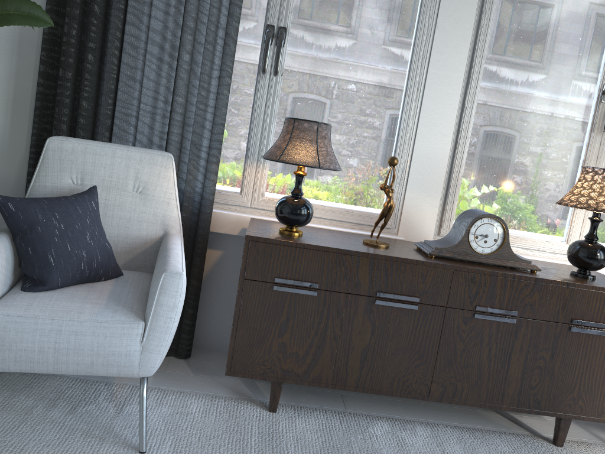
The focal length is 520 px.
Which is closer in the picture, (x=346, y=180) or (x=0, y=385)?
(x=0, y=385)

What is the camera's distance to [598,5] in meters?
2.17

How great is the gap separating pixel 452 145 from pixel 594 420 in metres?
1.14

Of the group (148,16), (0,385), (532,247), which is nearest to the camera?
(0,385)

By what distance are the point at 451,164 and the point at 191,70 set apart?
1.12 metres

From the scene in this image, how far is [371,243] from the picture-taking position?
1.85 metres

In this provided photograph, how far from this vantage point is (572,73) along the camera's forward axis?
220cm

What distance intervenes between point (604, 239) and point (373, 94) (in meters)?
1.20

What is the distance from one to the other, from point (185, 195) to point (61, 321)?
0.74 meters

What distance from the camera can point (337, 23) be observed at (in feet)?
6.96

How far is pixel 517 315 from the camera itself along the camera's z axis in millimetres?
1771

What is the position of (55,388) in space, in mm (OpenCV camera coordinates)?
(-818, 605, 1736)

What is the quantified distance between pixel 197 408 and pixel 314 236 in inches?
27.7

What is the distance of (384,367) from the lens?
1772 millimetres

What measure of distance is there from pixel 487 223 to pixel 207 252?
1112mm

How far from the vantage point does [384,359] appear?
1769 millimetres

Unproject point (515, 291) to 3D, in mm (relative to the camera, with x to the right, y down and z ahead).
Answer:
(716, 288, 1760)

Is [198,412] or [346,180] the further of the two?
[346,180]

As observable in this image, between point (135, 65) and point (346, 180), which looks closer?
point (135, 65)

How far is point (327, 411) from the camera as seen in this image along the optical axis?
1.88 m

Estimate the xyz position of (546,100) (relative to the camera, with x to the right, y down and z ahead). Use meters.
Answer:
(1.03, -0.44, 2.21)

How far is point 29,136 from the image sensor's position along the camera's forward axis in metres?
2.09

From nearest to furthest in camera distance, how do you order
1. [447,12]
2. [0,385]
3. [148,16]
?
[0,385] < [148,16] < [447,12]
